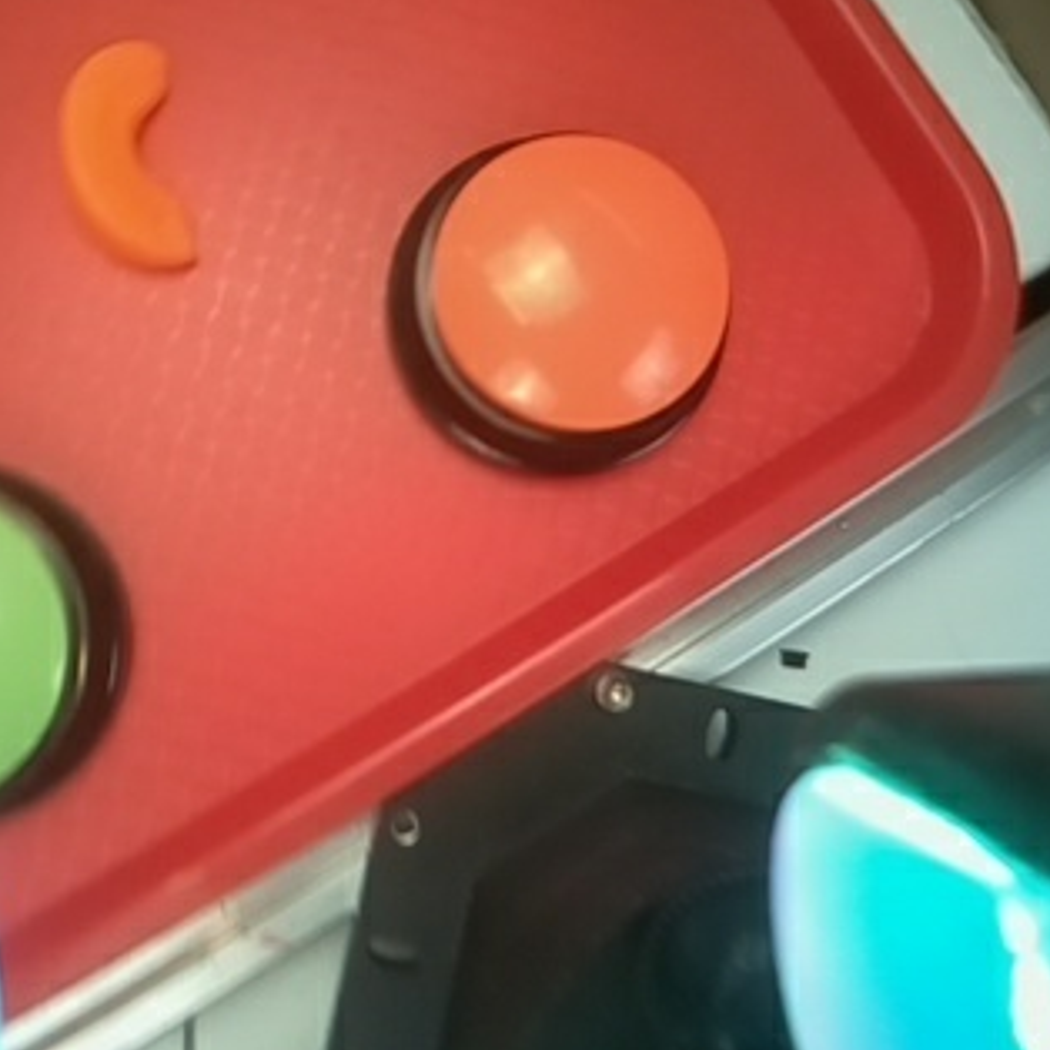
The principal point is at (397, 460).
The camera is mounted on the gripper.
Q1. Express the location of the orange button relative to the camera as a 3D vector in mm, with the axes being x right, y down, z forward.
A1. [40, -38, 250]

